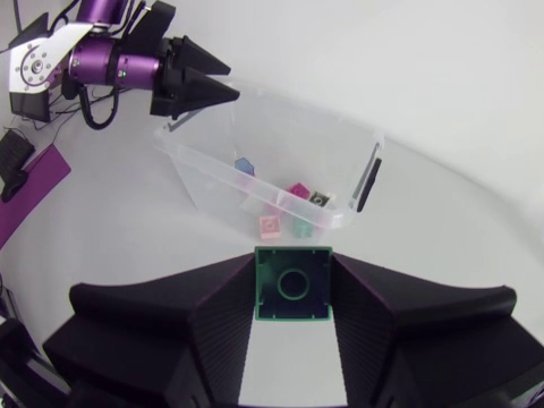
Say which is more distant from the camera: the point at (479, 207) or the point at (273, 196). The farther one is the point at (479, 207).
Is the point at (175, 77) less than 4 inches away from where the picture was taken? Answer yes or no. No.
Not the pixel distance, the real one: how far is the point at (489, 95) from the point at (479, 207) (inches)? Looks like 10.4 inches.
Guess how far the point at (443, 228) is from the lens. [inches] About 17.0 inches from the camera.
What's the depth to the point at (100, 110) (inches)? 27.8 inches, roughly.
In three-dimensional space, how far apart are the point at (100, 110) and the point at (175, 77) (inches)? Roughly 26.9 inches.
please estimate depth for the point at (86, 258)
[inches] Roughly 15.1 inches from the viewpoint.
